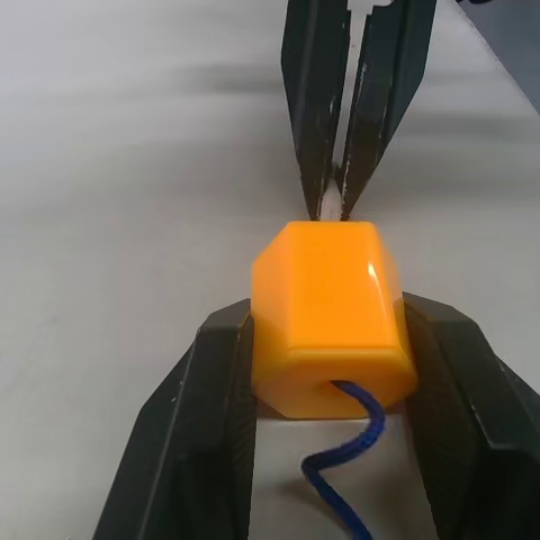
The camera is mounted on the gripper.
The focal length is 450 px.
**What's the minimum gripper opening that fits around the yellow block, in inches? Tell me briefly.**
The real width of the yellow block is roughly 1.1 in.

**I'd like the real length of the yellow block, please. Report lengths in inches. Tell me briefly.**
The longest side of the yellow block is approximately 1.6 in.

